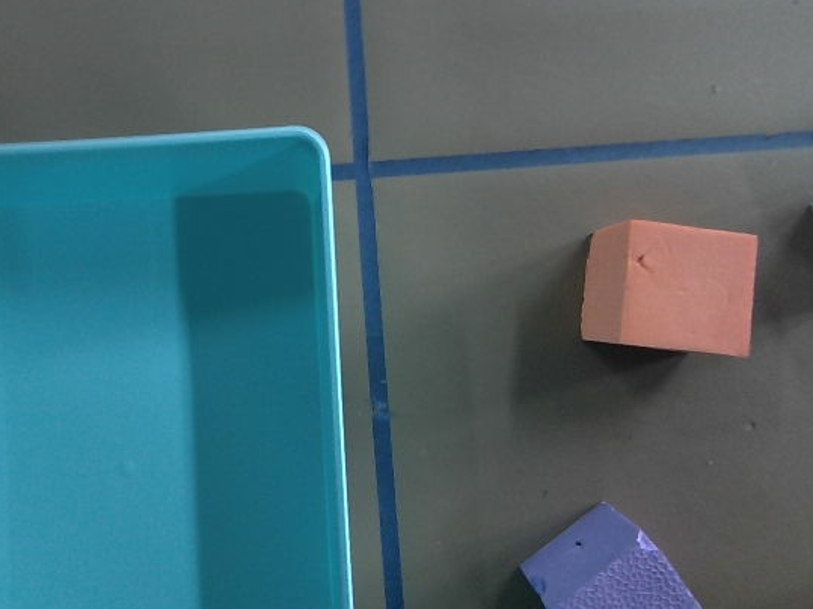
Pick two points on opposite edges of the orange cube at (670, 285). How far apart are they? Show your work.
Physical span ≈ 6.0 cm
Opposite edges: (663, 348), (677, 226)
Span in pixels = √((677 − 663)² + (348 − 226)²) = 123 px
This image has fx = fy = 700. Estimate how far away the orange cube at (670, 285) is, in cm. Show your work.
Depth = focal length × physical span / span in pixels = 700 × 6.0 / 123 = 34.1 cm
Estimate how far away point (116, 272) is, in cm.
39.4
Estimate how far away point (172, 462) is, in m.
0.387
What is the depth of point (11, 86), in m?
0.403
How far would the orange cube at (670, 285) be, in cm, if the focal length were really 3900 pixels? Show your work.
Depth = focal length × physical span / span in pixels = 3900 × 6.0 / 123 = 190.2 cm
